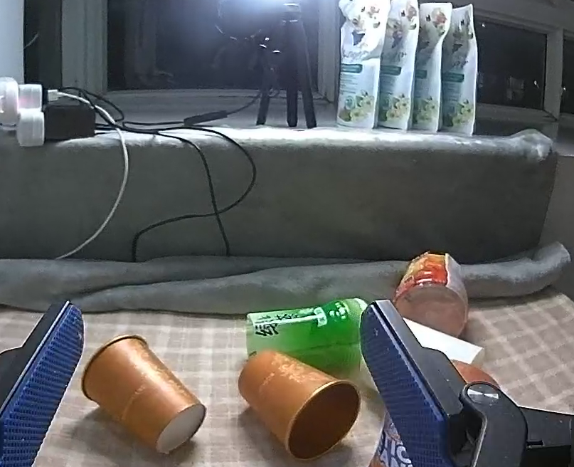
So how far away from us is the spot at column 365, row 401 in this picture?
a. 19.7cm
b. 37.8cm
b.
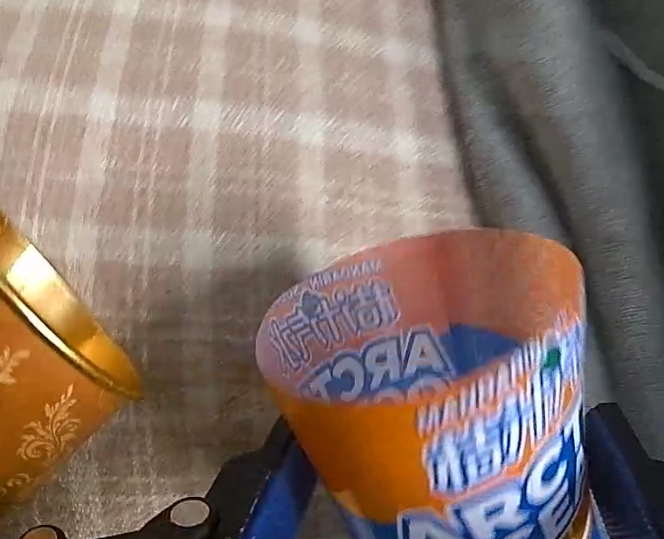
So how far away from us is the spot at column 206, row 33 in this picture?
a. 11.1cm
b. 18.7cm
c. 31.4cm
b.
